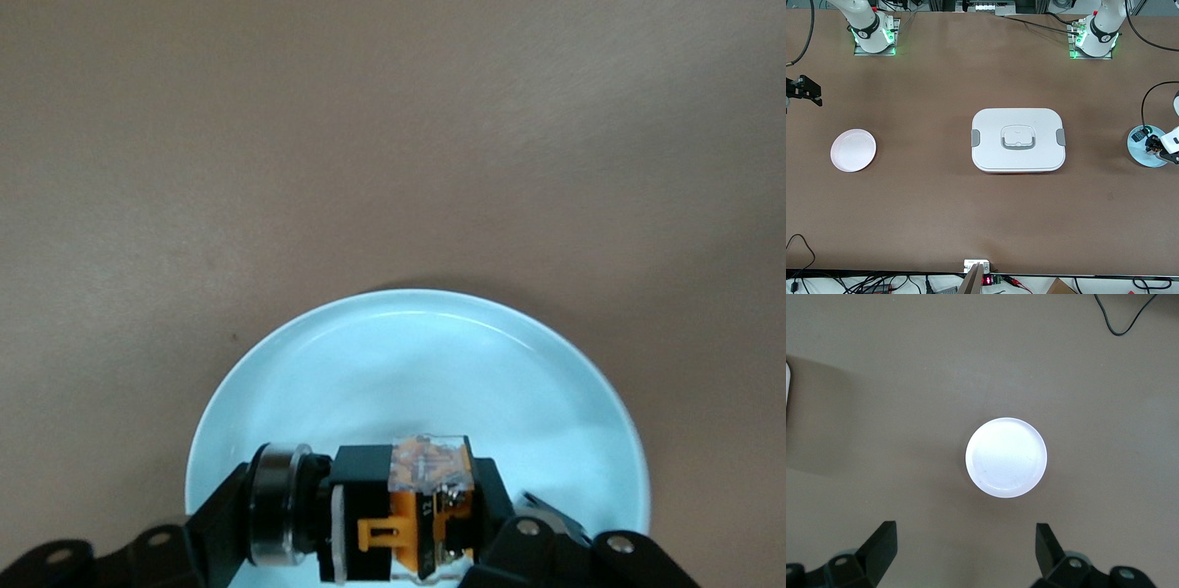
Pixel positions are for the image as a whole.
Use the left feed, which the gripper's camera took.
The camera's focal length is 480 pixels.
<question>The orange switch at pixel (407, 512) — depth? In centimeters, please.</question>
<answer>It's 13 centimeters away.</answer>
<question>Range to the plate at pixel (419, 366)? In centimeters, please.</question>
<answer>Maybe 20 centimeters.</answer>
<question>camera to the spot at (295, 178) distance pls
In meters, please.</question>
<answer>Roughly 0.19 meters from the viewpoint.</answer>
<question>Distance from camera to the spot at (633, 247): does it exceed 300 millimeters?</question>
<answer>No</answer>
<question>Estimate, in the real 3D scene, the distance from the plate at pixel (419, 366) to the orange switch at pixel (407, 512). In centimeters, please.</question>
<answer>Roughly 8 centimeters.</answer>
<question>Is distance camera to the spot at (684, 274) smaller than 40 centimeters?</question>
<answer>Yes</answer>
